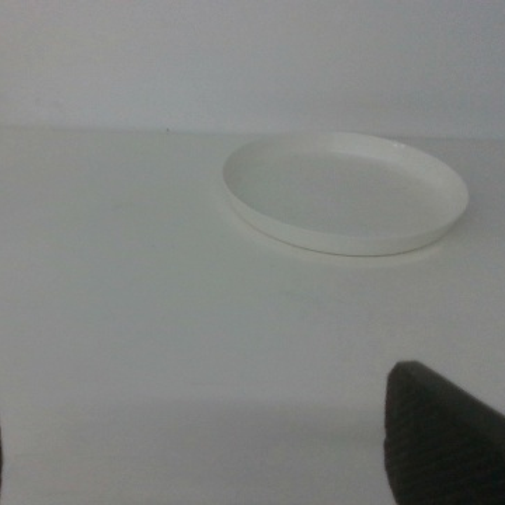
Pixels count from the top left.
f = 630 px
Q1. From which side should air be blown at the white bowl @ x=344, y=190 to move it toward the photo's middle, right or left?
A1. Right

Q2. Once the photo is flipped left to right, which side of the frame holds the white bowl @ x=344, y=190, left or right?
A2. Left

